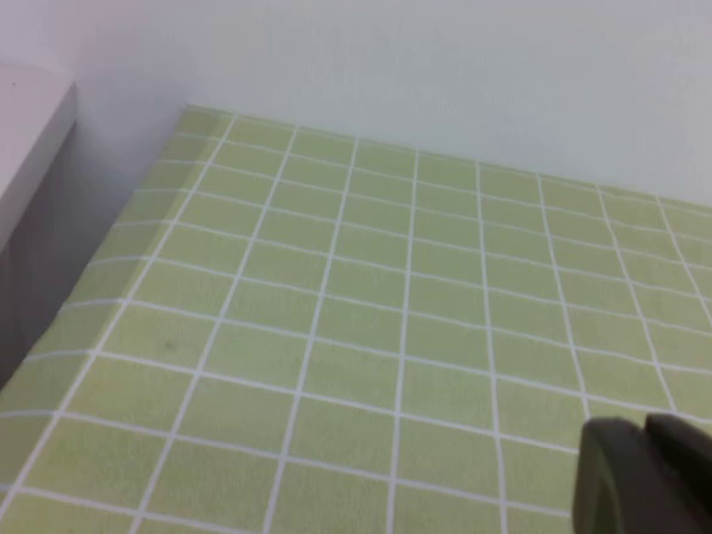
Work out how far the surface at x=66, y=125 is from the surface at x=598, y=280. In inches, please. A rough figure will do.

14

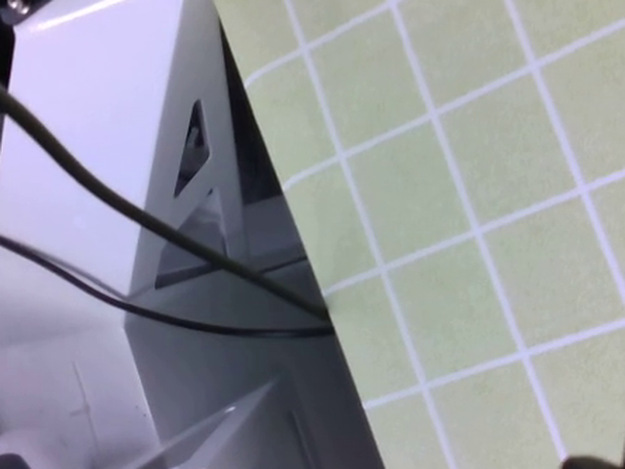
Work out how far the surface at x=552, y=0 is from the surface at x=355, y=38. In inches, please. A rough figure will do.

3

